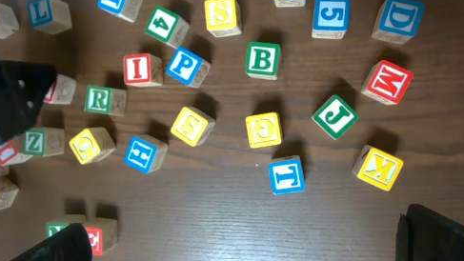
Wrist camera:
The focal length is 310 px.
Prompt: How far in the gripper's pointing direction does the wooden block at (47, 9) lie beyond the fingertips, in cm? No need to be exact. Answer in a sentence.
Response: Measured along the approach axis, the fingertips are short of the wooden block at (47, 9) by 29 cm.

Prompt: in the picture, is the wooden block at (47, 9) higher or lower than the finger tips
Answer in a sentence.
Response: In the picture, the wooden block at (47, 9) appears higher than the finger tips.

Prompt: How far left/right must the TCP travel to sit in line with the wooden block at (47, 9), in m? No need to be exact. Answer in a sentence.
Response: To line the gripper up with the wooden block at (47, 9), it needs to move 0.21 m left.

